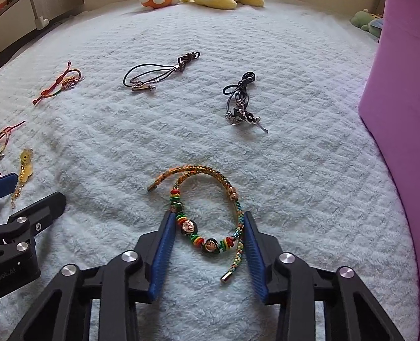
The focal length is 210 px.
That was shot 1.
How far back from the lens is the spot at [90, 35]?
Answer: About 35.9 cm
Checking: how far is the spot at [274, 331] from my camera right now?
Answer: About 7.8 cm
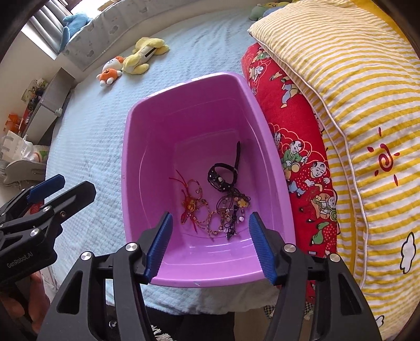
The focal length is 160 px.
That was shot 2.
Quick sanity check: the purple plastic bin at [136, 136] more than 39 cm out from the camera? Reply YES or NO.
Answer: NO
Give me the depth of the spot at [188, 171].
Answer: About 43.4 cm
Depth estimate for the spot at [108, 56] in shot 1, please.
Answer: About 26.2 cm
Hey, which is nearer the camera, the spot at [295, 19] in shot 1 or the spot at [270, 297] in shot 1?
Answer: The spot at [270, 297] in shot 1
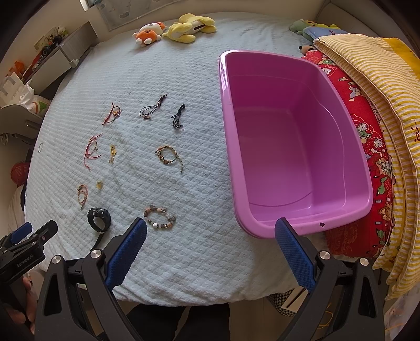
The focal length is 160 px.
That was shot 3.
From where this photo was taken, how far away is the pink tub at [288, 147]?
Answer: About 39.5 cm
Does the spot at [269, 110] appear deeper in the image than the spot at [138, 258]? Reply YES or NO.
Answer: YES
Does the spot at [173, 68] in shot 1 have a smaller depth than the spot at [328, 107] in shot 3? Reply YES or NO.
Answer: YES
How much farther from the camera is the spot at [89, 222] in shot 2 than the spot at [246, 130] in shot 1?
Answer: 31.9 cm
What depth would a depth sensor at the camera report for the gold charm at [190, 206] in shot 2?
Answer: About 40.3 cm
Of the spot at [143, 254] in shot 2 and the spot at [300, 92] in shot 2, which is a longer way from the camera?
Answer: The spot at [300, 92] in shot 2
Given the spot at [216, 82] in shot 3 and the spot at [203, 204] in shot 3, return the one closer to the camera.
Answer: The spot at [203, 204] in shot 3
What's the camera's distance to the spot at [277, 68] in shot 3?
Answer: About 29.0 cm
